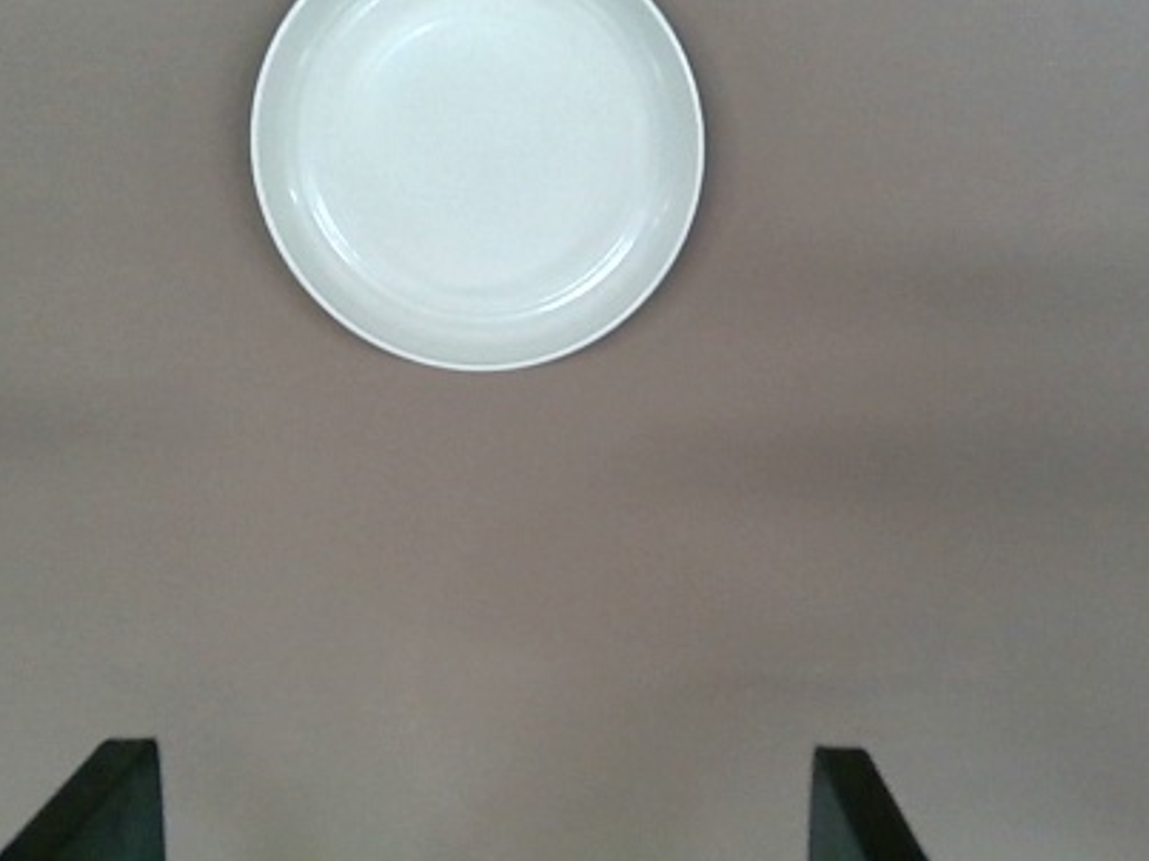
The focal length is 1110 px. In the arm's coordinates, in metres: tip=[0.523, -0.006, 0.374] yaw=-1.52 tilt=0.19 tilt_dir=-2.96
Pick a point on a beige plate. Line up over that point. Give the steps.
Beige plate: pixel (477, 143)
Spot straight below the gripper: (516, 256)
Gap right in the picture ~ -0.016 m
Gap up in the picture ~ 0.052 m
Picture right, in the arm's axes = (cos(yaw), sin(yaw)) = (cos(-1.52), sin(-1.52)) = (0.051, -0.999)
Picture up, in the arm's axes = (-sin(yaw), cos(yaw)) = (0.999, 0.051)
Move = gap right * picture right + gap up * picture up = -0.016 * (0.051, -0.999) + 0.052 * (0.999, 0.051) = (0.051, 0.019) m
Goal = tip + move = (0.523, -0.006) + (0.051, 0.019) = (0.574, 0.013) m
Length of the move = sqrt(0.051**2 + 0.019**2) = 0.054 m
Lined up before the move (within 0.02 m)? 0.054 >= 0.02, so no
